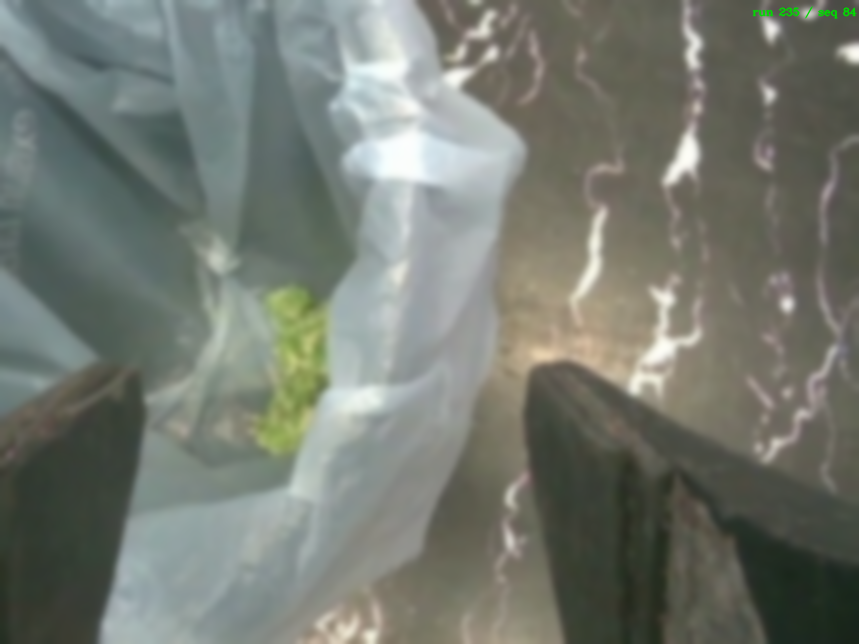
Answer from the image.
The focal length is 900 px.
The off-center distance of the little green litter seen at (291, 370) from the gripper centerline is 18 millimeters left.
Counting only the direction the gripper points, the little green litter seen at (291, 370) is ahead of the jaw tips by 153 millimeters.
